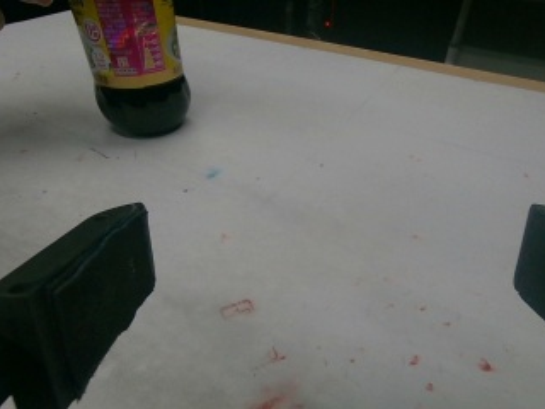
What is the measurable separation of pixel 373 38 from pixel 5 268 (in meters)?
1.918

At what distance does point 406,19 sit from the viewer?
160.0 cm

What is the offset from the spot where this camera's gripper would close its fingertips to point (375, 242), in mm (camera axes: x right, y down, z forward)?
(37, 14, 84)

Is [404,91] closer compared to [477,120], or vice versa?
[477,120]

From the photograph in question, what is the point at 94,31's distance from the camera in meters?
0.231

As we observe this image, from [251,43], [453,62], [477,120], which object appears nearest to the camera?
[477,120]

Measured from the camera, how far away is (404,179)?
23.8cm

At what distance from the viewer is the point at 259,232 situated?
0.203m

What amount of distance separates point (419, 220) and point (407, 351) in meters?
0.085

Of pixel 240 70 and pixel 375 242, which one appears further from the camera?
pixel 240 70

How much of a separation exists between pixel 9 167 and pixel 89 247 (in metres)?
0.236

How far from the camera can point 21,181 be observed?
0.244 meters

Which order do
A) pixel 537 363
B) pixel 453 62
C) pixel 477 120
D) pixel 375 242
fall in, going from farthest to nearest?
pixel 453 62, pixel 477 120, pixel 375 242, pixel 537 363

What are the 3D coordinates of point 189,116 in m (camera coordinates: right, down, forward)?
(-0.067, -0.072, 0.310)

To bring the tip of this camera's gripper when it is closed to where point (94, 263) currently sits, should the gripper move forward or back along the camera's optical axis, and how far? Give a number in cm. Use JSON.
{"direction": "back", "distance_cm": 4.4}

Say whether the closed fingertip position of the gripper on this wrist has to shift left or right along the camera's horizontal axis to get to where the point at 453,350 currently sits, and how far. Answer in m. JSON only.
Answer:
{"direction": "right", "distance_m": 0.056}

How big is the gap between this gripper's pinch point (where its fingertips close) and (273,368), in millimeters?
68

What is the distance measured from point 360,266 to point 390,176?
0.281 ft

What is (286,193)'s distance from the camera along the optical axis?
22.9 centimetres

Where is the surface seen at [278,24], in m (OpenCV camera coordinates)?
(0.028, -0.767, 1.576)

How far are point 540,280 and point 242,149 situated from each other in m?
0.216

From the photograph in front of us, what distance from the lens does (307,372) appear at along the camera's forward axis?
0.142 meters

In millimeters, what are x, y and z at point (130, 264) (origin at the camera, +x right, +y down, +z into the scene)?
(-29, 12, 79)

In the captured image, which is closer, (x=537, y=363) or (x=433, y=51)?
(x=537, y=363)

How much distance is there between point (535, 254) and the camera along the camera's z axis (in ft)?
0.259

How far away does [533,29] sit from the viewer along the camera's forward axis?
1314 mm

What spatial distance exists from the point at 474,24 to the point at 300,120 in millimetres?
1513
